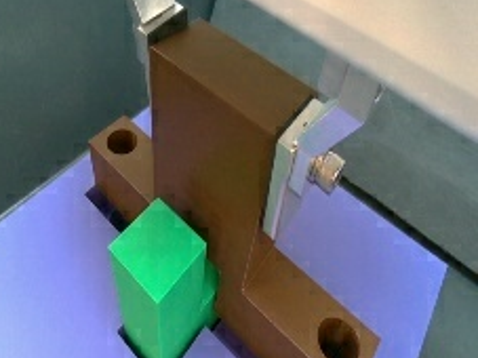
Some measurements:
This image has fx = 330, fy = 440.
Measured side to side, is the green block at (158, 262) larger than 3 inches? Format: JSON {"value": false}
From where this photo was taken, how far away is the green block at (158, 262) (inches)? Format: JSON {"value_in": 5.3}
